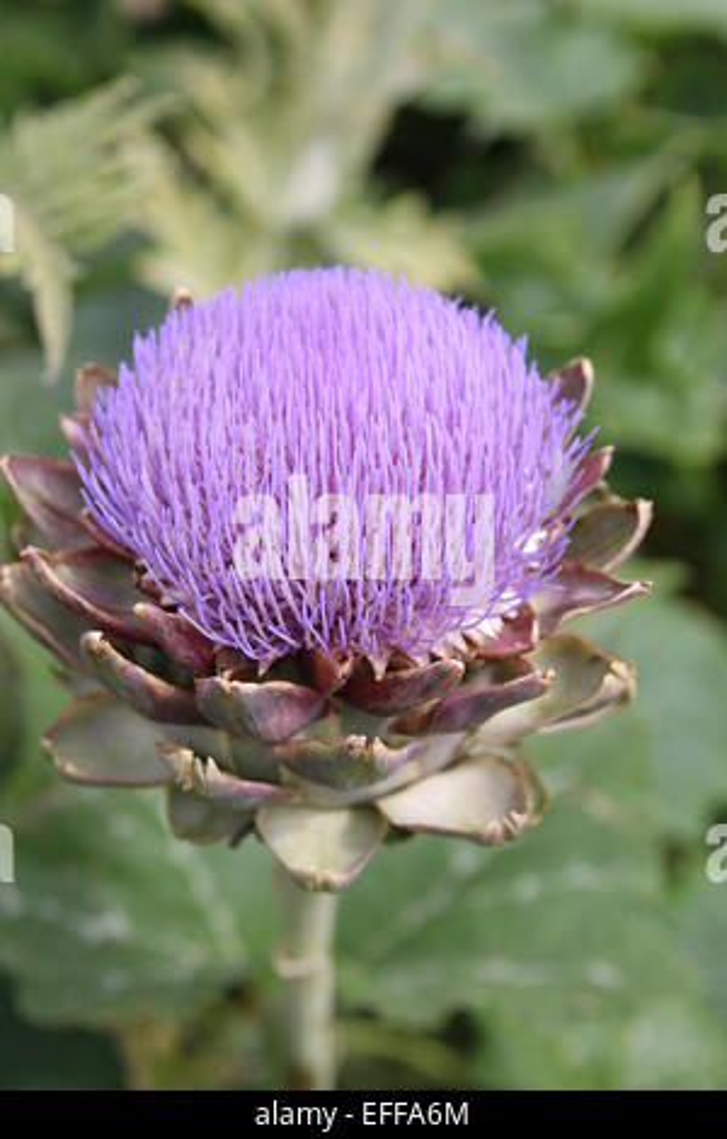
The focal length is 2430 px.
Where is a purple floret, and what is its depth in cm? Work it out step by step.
Location: (338, 432)
Edges: (81, 466), (580, 451)
Apparent size = √((580 - 81)² + (466 - 451)²) = 499 px
Physical size ≈ 9.8 cm
Distance from the camera = focal length × physical size / apparent size = 2430 × 9.8 / 499 = 47.7 cm
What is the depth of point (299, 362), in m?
0.478
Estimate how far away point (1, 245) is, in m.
0.580
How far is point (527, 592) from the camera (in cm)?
48.1
